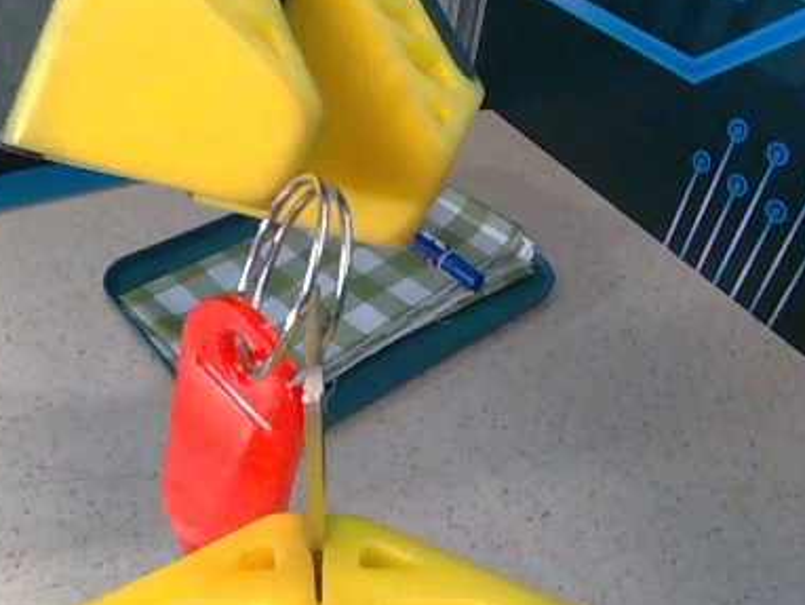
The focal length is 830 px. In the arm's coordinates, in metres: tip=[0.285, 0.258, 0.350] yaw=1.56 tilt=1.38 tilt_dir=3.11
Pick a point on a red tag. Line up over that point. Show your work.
Red tag: at (232, 456)
Where the gripper would land: (320, 559)
Error right in the picture ≈ -0.010 m
Error up in the picture ≈ 0.013 m
Picture right, in the arm's axes = (cos(yaw), sin(yaw)) = (cos(1.56), sin(1.56)) = (0.011, 1.000)
Picture up, in the arm's axes = (-sin(yaw), cos(yaw)) = (-1.000, 0.011)
Move = error right × picture right + error up × picture up = -0.010 × (0.011, 1.000) + 0.013 × (-1.000, 0.011) = (-0.013, -0.010) m
Target = tip + move = (0.285, 0.258) + (-0.013, -0.010) = (0.272, 0.248) m
Length of the move = √((-0.013)² + (-0.010)²) = 0.016 m
Lined up before moving (within 0.02 m)? 0.016 < 0.02, so yes
